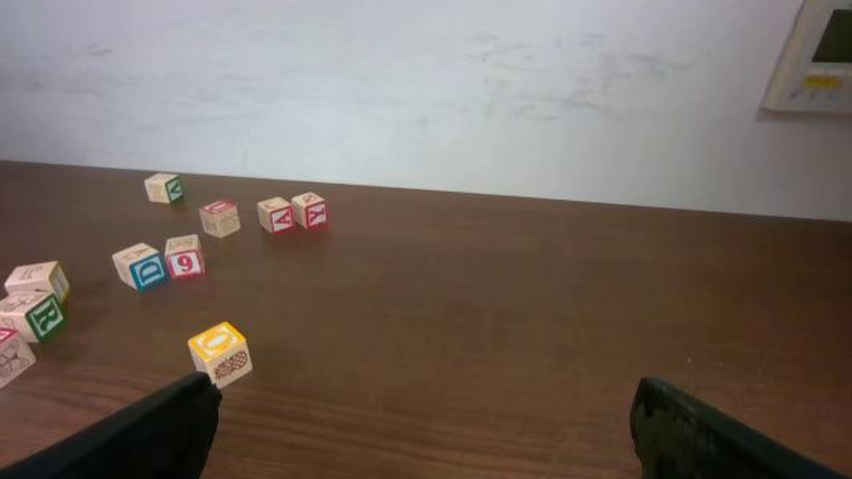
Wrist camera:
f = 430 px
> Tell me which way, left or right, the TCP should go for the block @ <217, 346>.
Confirmed: left.
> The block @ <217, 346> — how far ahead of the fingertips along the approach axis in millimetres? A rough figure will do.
Roughly 171 mm.
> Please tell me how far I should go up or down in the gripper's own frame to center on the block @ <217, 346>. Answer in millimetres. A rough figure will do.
It's 124 mm down in the gripper's frame.
